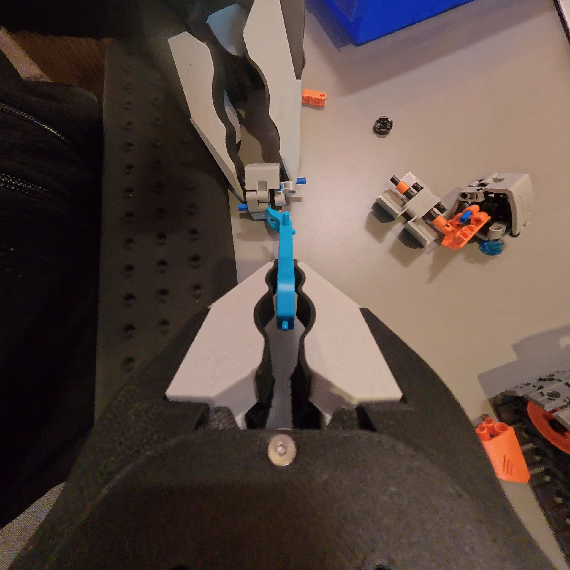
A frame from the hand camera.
What distance is the spot at <60, 159> from the camera at in centimetres?
16 cm
Camera distance of the spot at <259, 63> in centimetres?
14 cm
At what distance from the camera does the spot at <448, 270> appear in centimetres?
19 cm
the spot at <199, 371> vs the spot at <168, 262>, which is further away
the spot at <168, 262>
Compute the norm of the vector from the spot at <199, 371> to the spot at <168, 262>. In centimetres, please.
13 cm
Nearer to camera: the spot at <42, 99>, or the spot at <362, 363>?
the spot at <362, 363>
